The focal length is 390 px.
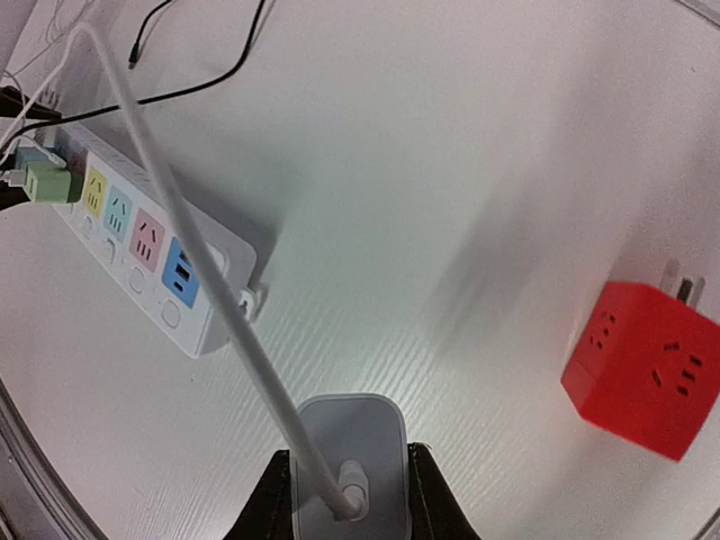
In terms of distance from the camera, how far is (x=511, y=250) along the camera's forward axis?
190 millimetres

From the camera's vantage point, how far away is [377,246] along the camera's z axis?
215mm

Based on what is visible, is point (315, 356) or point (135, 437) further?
point (135, 437)

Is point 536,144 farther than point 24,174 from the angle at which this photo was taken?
No

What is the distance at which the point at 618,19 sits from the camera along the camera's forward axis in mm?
161

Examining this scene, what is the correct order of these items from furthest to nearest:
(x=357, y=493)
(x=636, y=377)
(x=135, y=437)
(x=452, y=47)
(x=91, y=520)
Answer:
(x=91, y=520) > (x=135, y=437) > (x=452, y=47) > (x=636, y=377) > (x=357, y=493)

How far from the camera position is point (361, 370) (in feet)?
0.718

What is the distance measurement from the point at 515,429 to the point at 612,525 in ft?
0.330

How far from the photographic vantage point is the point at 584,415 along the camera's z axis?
126mm

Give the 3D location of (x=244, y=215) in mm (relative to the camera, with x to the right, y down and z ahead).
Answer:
(-71, -36, 247)

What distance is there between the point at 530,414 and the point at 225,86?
296mm

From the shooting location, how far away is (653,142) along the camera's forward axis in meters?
0.160

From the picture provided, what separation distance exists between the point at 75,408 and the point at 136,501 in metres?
0.122

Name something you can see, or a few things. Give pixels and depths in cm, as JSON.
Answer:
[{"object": "red cube adapter", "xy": [647, 384], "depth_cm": 11.6}, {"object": "white plug", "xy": [350, 422], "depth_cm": 8.7}]

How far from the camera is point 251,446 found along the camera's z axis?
24.7 centimetres

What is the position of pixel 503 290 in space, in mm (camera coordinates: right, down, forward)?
(79, 10, 192)

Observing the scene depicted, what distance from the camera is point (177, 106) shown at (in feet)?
0.895

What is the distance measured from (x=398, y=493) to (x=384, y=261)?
14.5 centimetres
